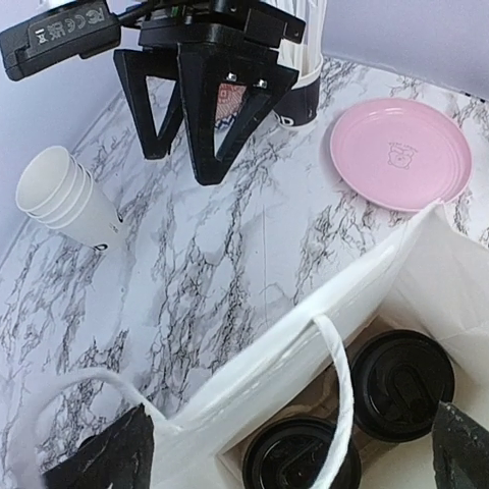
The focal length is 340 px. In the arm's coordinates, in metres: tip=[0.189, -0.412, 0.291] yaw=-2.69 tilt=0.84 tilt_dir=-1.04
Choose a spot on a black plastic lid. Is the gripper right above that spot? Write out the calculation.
Black plastic lid: pixel (402, 374)
Spot straight below the gripper: (315, 403)
Error right in the picture ~ 0.068 m
Error up in the picture ~ 0.021 m
Picture right, in the arm's axes = (cos(yaw), sin(yaw)) = (cos(-2.69), sin(-2.69)) = (-0.900, -0.436)
Picture up, in the arm's axes = (-sin(yaw), cos(yaw)) = (0.436, -0.900)
Move = error right * picture right + error up * picture up = 0.068 * (-0.900, -0.436) + 0.021 * (0.436, -0.900) = (-0.052, -0.049) m
New position = tip + move = (0.189, -0.412) + (-0.052, -0.049) = (0.137, -0.461) m
Length of the move = sqrt((-0.052)**2 + (-0.049)**2) = 0.071 m
Lined up (within 0.02 m)? 0.071 >= 0.02, so no
